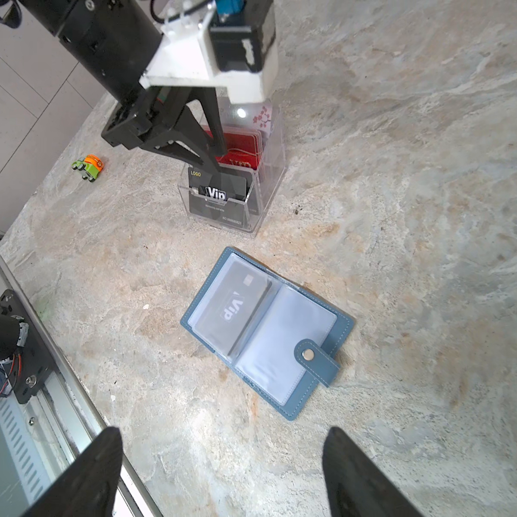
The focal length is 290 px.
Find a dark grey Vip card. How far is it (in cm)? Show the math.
Pixel: (223, 320)
Endpoints: (209, 344), (253, 269)
Apparent size = √((253 − 209)² + (344 − 269)²) = 87 px
Actual size ≈ 9.0 cm
Distance = focal length × actual size ÷ apparent size = 290 × 9.0 ÷ 87 = 30.0 cm
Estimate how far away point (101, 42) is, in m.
0.196
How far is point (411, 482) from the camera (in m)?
0.218
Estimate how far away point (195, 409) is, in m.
0.309
